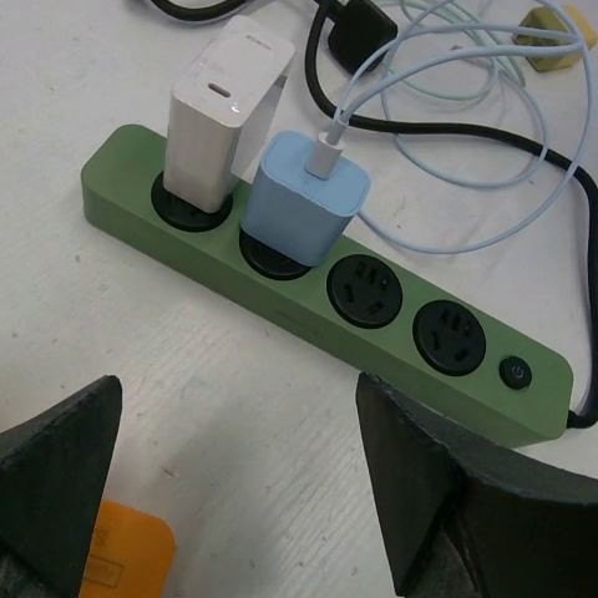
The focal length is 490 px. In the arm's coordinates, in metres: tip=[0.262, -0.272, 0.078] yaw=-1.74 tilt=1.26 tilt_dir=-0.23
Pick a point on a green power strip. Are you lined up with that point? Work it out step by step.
Green power strip: pixel (526, 416)
Where the gripper would land if it went straight down: (214, 423)
Error right in the image ~ 0.137 m
Error up in the image ~ 0.003 m
Image right, in the arm's axes = (cos(yaw), sin(yaw)) = (cos(-1.74), sin(-1.74)) = (-0.168, -0.986)
Image up, in the arm's axes = (-sin(yaw), cos(yaw)) = (0.986, -0.168)
Move = error right * image right + error up * image up = 0.137 * (-0.168, -0.986) + 0.003 * (0.986, -0.168) = (-0.020, -0.136) m
New position = tip + move = (0.262, -0.272) + (-0.020, -0.136) = (0.242, -0.408) m
Distance to move = sqrt((-0.020)**2 + (-0.136)**2) = 0.137 m
Lined up (within 0.02 m)? 0.137 >= 0.02, so no
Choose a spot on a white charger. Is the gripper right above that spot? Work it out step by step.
White charger: pixel (227, 94)
Where the gripper would land if it went straight down: (214, 423)
Error right in the image ~ -0.009 m, after correcting for the viewing angle (in raw pixels, the point is right of the landing spot)
Error up in the image ~ 0.100 m
Image right, in the arm's axes = (cos(yaw), sin(yaw)) = (cos(-1.74), sin(-1.74)) = (-0.168, -0.986)
Image up, in the arm's axes = (-sin(yaw), cos(yaw)) = (0.986, -0.168)
Move = error right * image right + error up * image up = -0.009 * (-0.168, -0.986) + 0.100 * (0.986, -0.168) = (0.100, -0.008) m
New position = tip + move = (0.262, -0.272) + (0.100, -0.008) = (0.362, -0.280) m
Distance to move = sqrt(0.100**2 + (-0.008)**2) = 0.100 m
Lined up (within 0.02 m)? 0.100 >= 0.02, so no
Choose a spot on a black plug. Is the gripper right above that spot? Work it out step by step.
Black plug: pixel (363, 30)
Where the gripper would land if it went straight down: (214, 423)
Error right in the image ~ 0.079 m
Error up in the image ~ 0.238 m
Image right, in the arm's axes = (cos(yaw), sin(yaw)) = (cos(-1.74), sin(-1.74)) = (-0.168, -0.986)
Image up, in the arm's axes = (-sin(yaw), cos(yaw)) = (0.986, -0.168)
Move = error right * image right + error up * image up = 0.079 * (-0.168, -0.986) + 0.238 * (0.986, -0.168) = (0.221, -0.118) m
New position = tip + move = (0.262, -0.272) + (0.221, -0.118) = (0.483, -0.390) m
Distance to move = sqrt(0.221**2 + (-0.118)**2) = 0.251 m
Lined up (within 0.02 m)? 0.251 >= 0.02, so no
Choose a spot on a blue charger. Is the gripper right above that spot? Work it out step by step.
Blue charger: pixel (299, 212)
Where the gripper would land if it went straight down: (214, 423)
Error right in the image ~ 0.024 m
Error up in the image ~ 0.070 m
Image right, in the arm's axes = (cos(yaw), sin(yaw)) = (cos(-1.74), sin(-1.74)) = (-0.168, -0.986)
Image up, in the arm's axes = (-sin(yaw), cos(yaw)) = (0.986, -0.168)
Move = error right * image right + error up * image up = 0.024 * (-0.168, -0.986) + 0.070 * (0.986, -0.168) = (0.065, -0.035) m
New position = tip + move = (0.262, -0.272) + (0.065, -0.035) = (0.327, -0.307) m
Distance to move = sqrt(0.065**2 + (-0.035)**2) = 0.074 m
Lined up (within 0.02 m)? 0.074 >= 0.02, so no
